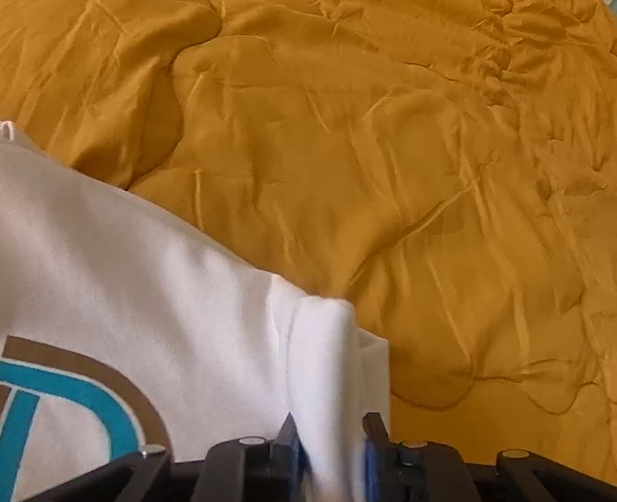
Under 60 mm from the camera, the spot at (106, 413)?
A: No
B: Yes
A
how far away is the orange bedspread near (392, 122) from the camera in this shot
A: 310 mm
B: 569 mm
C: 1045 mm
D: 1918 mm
A
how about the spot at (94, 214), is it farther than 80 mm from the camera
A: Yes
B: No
A
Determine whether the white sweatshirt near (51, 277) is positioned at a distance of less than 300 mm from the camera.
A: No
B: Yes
B
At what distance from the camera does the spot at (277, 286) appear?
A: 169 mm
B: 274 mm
A
